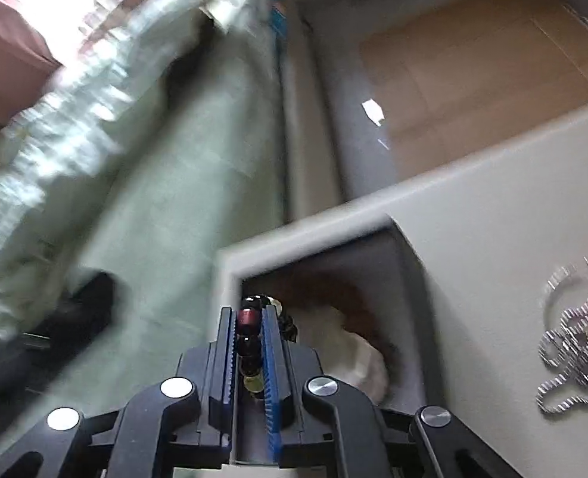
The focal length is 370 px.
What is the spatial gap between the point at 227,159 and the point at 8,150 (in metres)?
1.310

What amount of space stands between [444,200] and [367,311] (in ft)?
0.311

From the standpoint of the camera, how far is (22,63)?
1.313 meters

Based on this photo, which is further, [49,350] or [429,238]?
[429,238]

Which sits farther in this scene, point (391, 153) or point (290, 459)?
point (391, 153)

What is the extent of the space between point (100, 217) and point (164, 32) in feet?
1.226

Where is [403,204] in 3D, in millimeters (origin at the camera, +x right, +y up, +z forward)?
(79, 24, 255)

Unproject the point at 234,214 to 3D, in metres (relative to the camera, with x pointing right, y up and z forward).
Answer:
(-0.067, 0.027, 0.407)

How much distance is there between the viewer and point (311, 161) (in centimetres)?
69.8

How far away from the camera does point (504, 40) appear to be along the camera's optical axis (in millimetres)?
789

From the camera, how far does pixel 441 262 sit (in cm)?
21.9

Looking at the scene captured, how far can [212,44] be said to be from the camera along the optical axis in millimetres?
647

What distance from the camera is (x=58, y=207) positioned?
1.955ft

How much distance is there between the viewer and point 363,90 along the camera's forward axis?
40.64 inches

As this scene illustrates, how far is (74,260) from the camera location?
0.567 metres

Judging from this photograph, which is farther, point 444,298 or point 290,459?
point 444,298

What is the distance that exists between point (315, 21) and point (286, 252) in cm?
146.2

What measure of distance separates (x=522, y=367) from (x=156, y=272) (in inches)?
14.43

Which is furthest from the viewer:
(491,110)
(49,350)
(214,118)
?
(491,110)

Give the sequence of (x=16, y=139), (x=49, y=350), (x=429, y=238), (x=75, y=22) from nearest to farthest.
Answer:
1. (x=49, y=350)
2. (x=429, y=238)
3. (x=16, y=139)
4. (x=75, y=22)

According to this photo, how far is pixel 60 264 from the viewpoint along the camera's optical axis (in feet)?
1.967

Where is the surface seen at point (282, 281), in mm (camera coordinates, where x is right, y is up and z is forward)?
(-7, -26, 224)

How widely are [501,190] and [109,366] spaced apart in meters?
0.417
